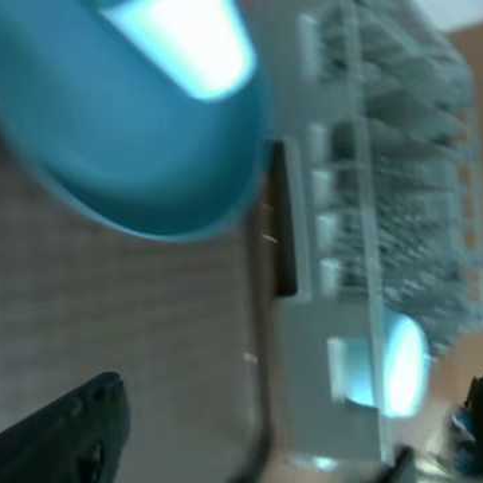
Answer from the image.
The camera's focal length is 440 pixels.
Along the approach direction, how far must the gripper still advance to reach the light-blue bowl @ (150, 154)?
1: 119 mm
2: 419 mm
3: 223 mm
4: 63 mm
3
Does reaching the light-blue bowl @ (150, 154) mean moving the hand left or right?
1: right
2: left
2
